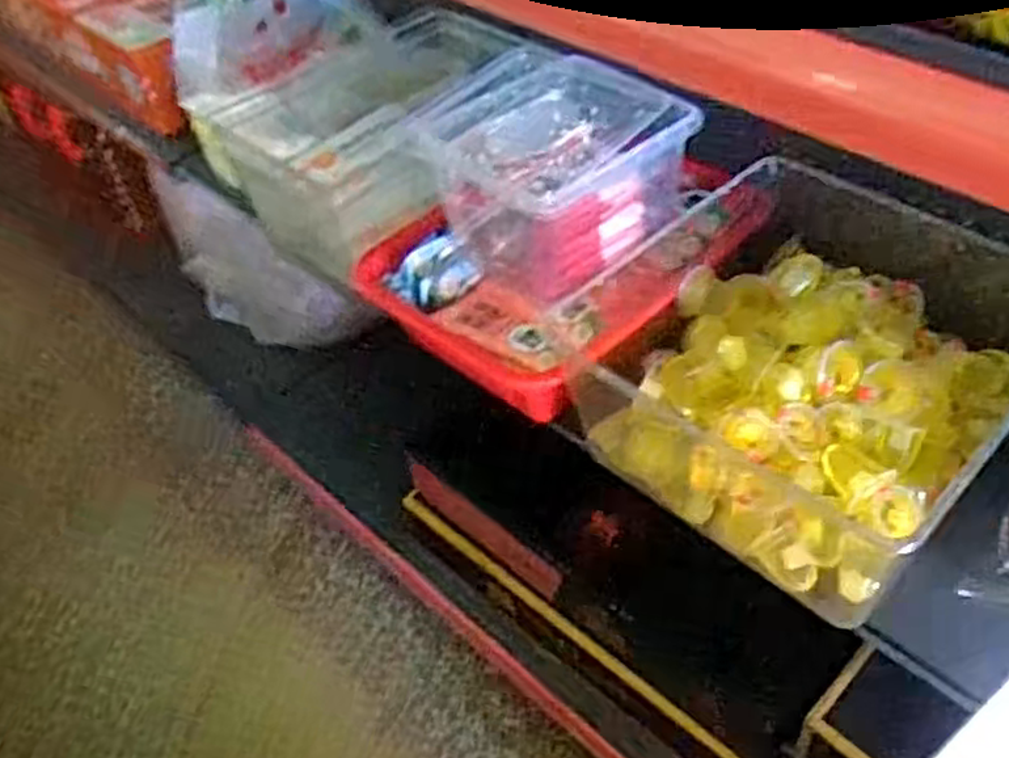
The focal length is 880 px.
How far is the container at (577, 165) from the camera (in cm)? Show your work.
Edges: (476, 265), (694, 105)
Actual span: about 24.8 cm
Span in the image = sqrt((694 - 476)^2 + (265 - 105)^2) = 270 px
Depth = focal length * actual span / span in the image = 880 * 24.8 / 270 = 80.8 cm
